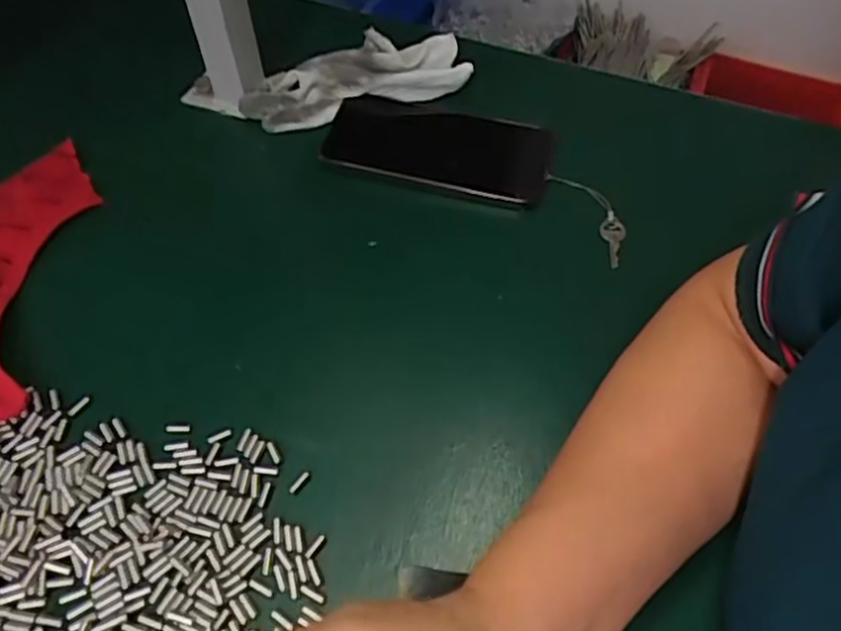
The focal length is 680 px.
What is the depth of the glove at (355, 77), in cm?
52.9
